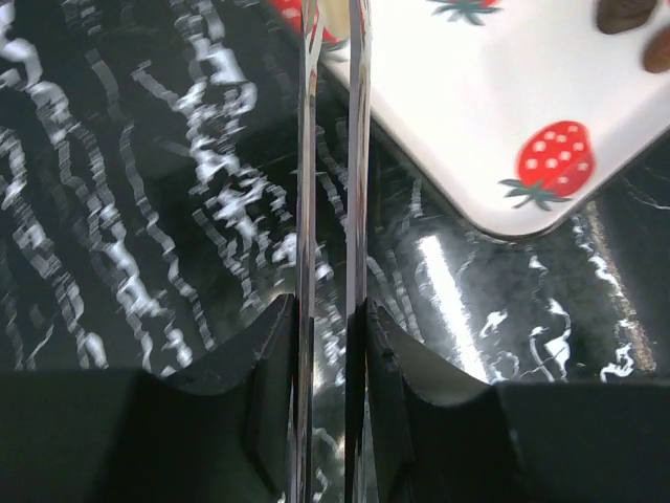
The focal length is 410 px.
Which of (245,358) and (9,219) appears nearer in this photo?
(245,358)

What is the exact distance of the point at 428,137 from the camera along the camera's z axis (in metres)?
0.27

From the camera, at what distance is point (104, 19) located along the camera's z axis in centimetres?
29.6

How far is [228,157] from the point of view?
29.5 cm

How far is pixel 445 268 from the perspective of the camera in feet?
0.94

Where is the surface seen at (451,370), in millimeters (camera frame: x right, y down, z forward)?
(24, 24, 84)

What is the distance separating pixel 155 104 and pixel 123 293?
0.15m

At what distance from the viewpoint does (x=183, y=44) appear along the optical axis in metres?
0.29

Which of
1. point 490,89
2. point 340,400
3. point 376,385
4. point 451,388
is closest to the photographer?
point 451,388

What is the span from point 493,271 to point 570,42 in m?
0.15

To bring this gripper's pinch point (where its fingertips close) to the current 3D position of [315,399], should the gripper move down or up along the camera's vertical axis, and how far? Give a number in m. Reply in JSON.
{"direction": "down", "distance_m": 0.089}

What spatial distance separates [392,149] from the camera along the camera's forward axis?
0.889 ft

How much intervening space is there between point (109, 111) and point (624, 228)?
37.4cm

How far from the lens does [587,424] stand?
0.103 ft

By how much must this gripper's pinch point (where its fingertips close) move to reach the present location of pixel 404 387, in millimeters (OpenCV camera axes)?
(14, 4, -77)

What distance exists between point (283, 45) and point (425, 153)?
0.411 feet

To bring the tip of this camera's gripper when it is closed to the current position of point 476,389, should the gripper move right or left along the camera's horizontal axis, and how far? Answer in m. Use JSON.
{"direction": "right", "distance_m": 0.026}

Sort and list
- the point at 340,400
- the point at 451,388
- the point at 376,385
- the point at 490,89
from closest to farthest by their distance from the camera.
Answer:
the point at 451,388, the point at 376,385, the point at 490,89, the point at 340,400

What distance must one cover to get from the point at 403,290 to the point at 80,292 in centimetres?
25.2

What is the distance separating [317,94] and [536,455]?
0.28 meters

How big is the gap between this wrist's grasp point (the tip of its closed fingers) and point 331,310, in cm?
15.0

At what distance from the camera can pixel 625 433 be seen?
3.1 centimetres

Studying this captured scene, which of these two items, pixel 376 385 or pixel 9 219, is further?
pixel 9 219

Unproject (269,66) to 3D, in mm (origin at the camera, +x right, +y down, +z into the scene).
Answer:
(-47, -133, 285)

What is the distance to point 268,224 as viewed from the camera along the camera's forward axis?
297mm

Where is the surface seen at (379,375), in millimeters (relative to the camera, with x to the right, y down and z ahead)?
(11, 31, 104)

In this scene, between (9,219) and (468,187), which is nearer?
(468,187)
